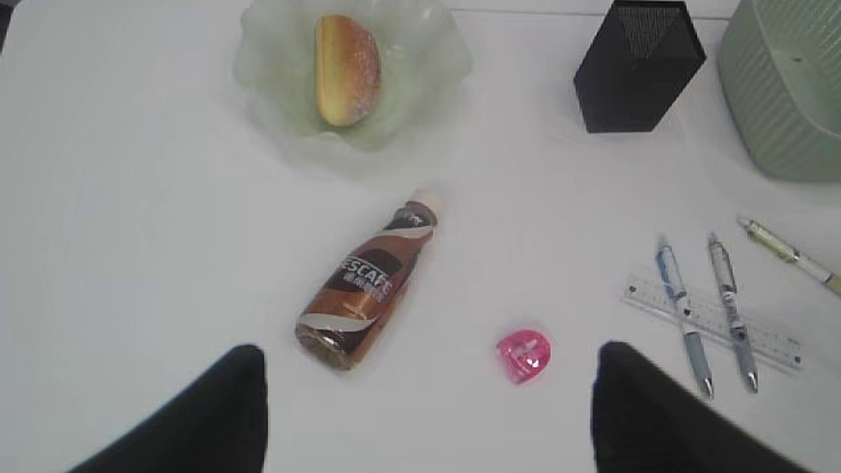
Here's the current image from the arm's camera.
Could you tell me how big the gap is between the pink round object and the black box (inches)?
9 inches
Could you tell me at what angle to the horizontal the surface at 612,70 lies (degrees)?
90 degrees
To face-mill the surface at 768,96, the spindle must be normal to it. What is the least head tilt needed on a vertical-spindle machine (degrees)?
85 degrees
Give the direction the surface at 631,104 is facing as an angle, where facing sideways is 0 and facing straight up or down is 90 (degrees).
0 degrees
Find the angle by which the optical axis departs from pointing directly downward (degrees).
28 degrees
